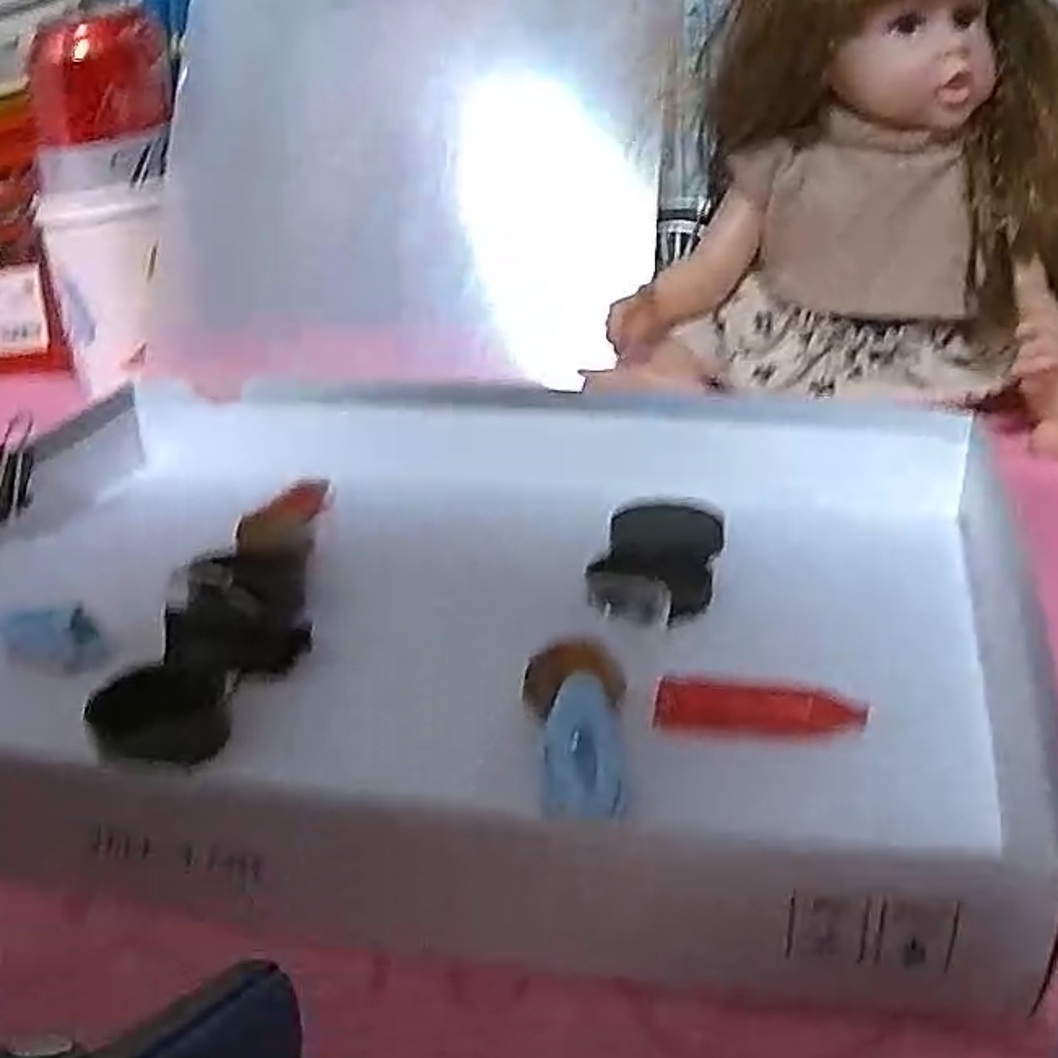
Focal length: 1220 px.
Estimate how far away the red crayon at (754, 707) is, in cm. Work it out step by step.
Actual size ≈ 4.8 cm
Edges: (654, 702), (868, 714)
Apparent size = √((868 - 654)² + (714 - 702)²) = 214 px
Depth = focal length · actual size / apparent size = 1220 · 4.8 / 214 = 27.4 cm
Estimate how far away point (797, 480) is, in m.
0.384
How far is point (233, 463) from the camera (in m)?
0.404
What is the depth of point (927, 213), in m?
0.449
